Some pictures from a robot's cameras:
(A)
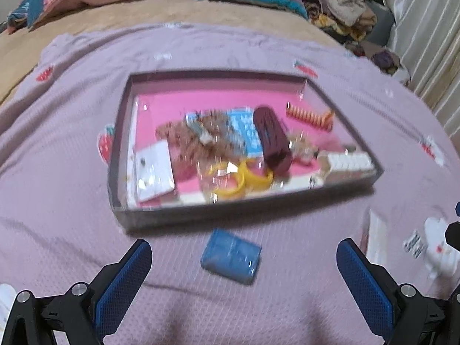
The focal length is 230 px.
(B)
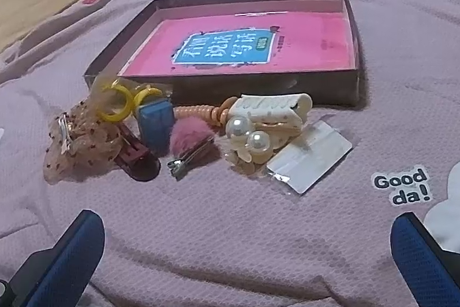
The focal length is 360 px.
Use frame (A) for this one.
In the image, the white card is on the left.
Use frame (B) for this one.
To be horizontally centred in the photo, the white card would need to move left.
